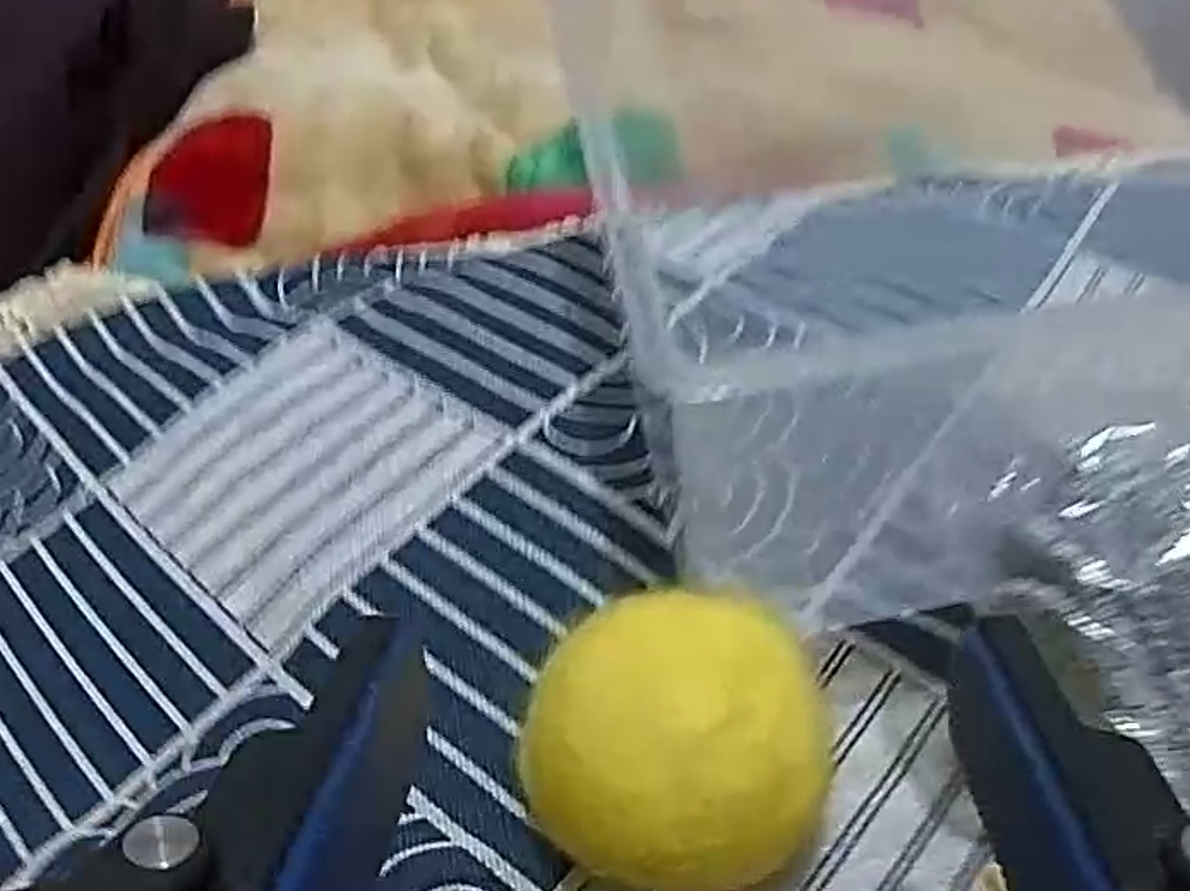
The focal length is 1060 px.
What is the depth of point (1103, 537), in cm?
14.1
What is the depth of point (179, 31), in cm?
58.3
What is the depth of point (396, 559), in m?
0.21
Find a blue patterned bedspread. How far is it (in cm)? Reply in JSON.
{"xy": [120, 559], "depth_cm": 20.7}
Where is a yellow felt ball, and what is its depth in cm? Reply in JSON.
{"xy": [673, 751], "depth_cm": 14.0}
